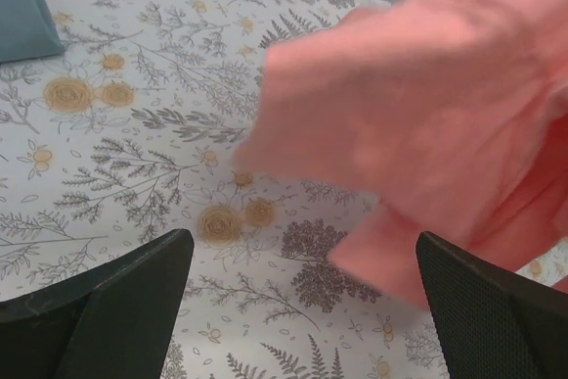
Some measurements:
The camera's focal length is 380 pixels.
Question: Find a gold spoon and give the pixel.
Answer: not found

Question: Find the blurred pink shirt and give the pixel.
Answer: column 430, row 130

